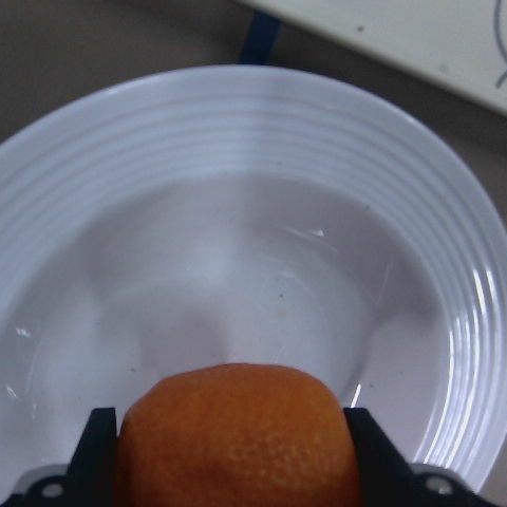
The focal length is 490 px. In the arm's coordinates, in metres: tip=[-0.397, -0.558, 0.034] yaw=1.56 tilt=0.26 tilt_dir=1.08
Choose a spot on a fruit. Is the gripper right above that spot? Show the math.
Fruit: at (232, 437)
Going straight down, the gripper lands at: (202, 387)
Gap right in the image ≈ -0.008 m (measured parallel to the ground, though from here the point appears right of the landing spot)
Gap up in the image ≈ 0.021 m (measured parallel to the ground, though from here the point appears below the landing spot)
Image right, in the arm's axes = (cos(yaw), sin(yaw)) = (cos(1.56), sin(1.56)) = (0.011, 1.000)
Image up, in the arm's axes = (-sin(yaw), cos(yaw)) = (-1.000, 0.011)
Move = gap right × image right + gap up × image up = -0.008 × (0.011, 1.000) + 0.021 × (-1.000, 0.011) = (-0.021, -0.008) m
Target = tip + move = (-0.397, -0.558) + (-0.021, -0.008) = (-0.418, -0.566) m
Distance to move = √((-0.021)² + (-0.008)²) = 0.022 m
Lined up (within 0.02 m)? 0.022 ≥ 0.02, so no
